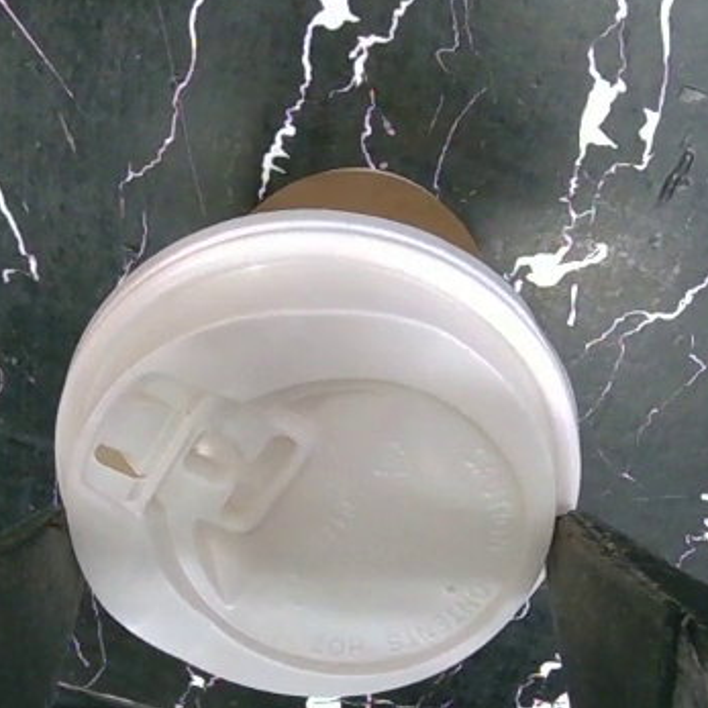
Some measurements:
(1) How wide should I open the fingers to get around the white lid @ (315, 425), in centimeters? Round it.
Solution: 8
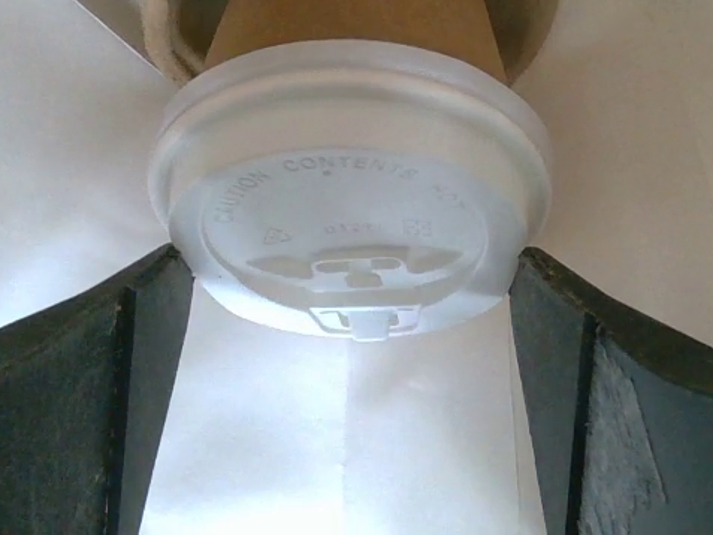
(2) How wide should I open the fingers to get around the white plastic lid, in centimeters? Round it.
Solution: 8
